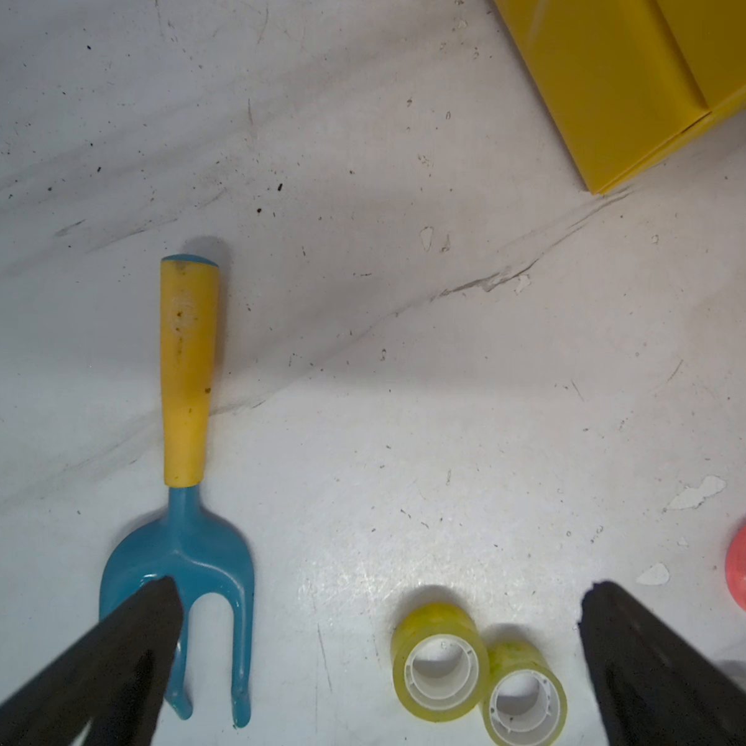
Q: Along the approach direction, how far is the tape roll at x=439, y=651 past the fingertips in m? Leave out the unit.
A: 0.071
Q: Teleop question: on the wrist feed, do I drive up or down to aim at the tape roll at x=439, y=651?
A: down
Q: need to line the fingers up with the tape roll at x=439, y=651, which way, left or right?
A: right
